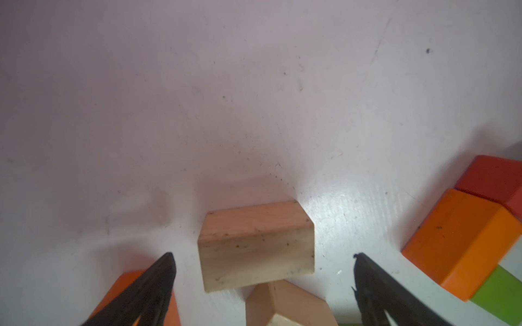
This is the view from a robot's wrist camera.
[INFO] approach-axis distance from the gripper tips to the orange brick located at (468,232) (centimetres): 2.2
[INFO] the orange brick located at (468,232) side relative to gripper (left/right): right
